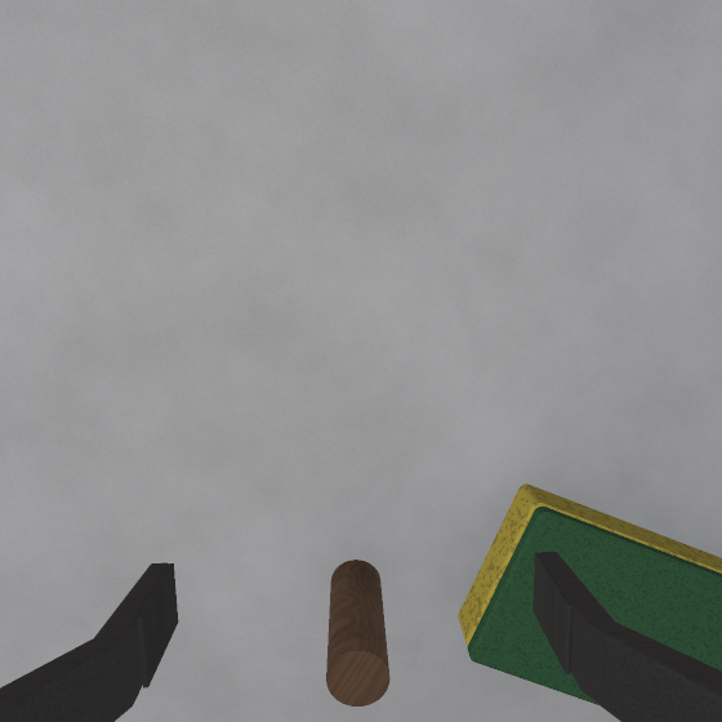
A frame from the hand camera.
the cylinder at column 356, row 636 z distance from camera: 189 mm.
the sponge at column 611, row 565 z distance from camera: 207 mm.
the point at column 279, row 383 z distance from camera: 219 mm.
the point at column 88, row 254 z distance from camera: 208 mm.
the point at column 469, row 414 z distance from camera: 223 mm.
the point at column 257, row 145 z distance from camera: 202 mm.
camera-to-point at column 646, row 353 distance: 219 mm.
